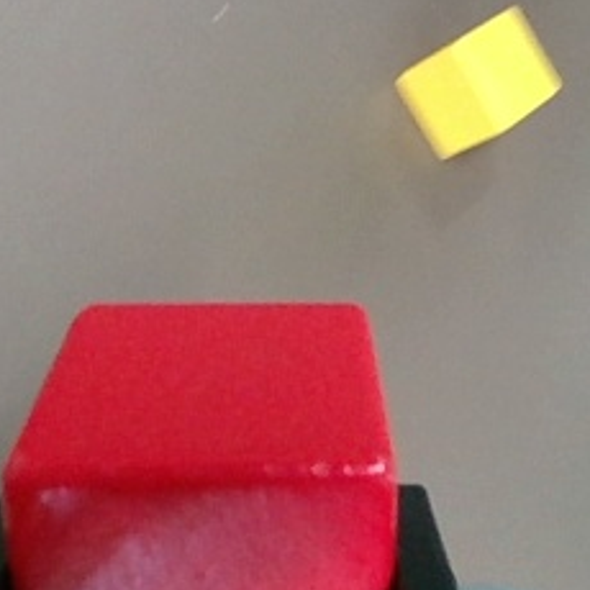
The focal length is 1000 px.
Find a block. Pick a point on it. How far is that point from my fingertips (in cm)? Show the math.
Where the fingertips would meet: pixel (212, 535), depth ≈ 16.4 cm
Block: pixel (201, 483), depth ≈ 12.6 cm
Forward = object depth - fingertip depth = 12.6 - 16.4 = -3.8 cm
Right of the fingertips ≈ 0.1 cm
Down from the fingertips ≈ -2.1 cm
Total distance = sqrt(forward^2 + right^2 + down^2) = sqrt((-3.8)^2 + 0.1^2 + (-2.1)^2) = 4.3 cm
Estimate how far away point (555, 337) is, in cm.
52.4
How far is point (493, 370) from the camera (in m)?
0.50
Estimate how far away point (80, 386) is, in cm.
14.8
